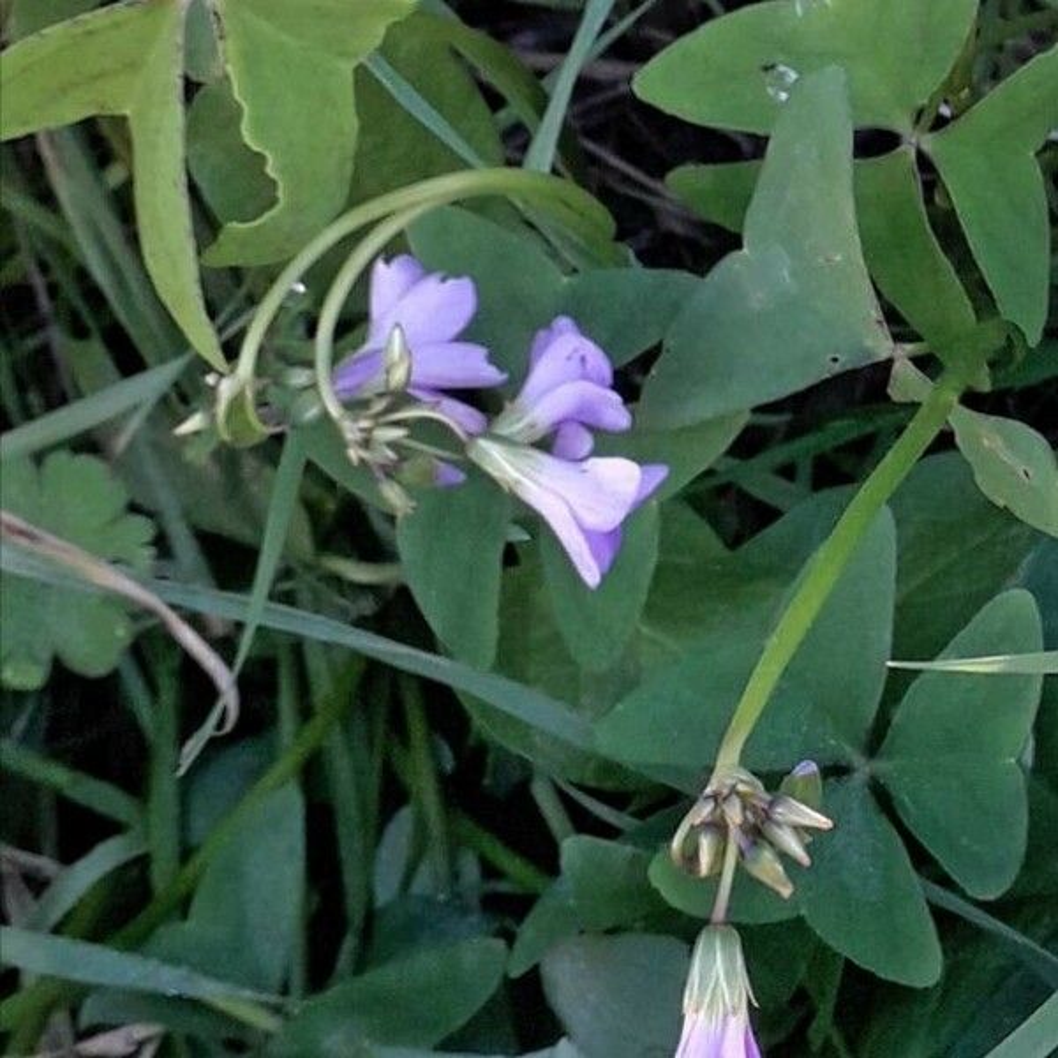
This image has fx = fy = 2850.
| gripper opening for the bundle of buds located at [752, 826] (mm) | 17 |
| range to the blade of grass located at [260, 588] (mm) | 365 |
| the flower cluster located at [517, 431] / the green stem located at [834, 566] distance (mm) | 41 |
